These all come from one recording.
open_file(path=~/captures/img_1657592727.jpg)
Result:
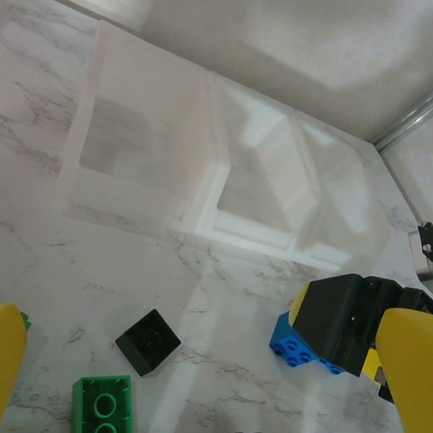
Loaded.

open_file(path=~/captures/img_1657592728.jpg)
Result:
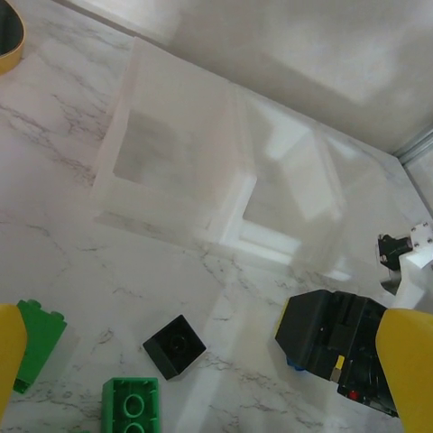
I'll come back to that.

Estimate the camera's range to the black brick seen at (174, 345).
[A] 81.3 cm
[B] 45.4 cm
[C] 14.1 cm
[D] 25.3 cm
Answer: [D] 25.3 cm
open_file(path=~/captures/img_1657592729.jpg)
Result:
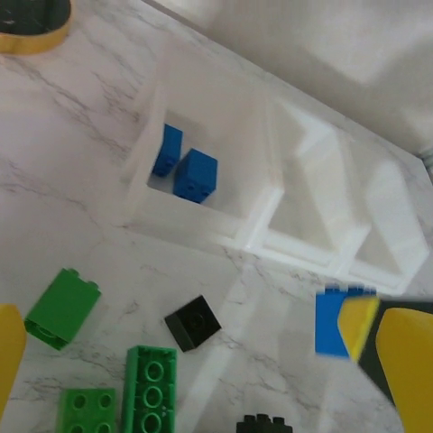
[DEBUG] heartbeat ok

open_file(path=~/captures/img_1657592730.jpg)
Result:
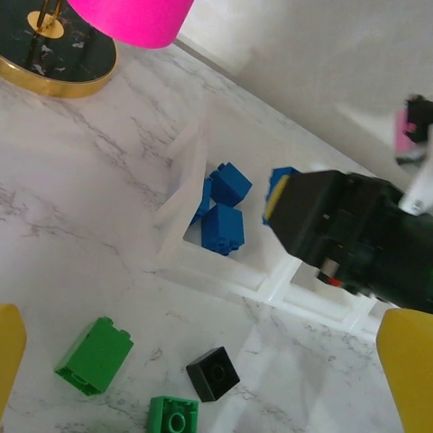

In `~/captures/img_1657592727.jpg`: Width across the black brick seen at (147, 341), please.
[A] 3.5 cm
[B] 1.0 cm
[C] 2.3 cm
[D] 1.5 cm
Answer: [A] 3.5 cm
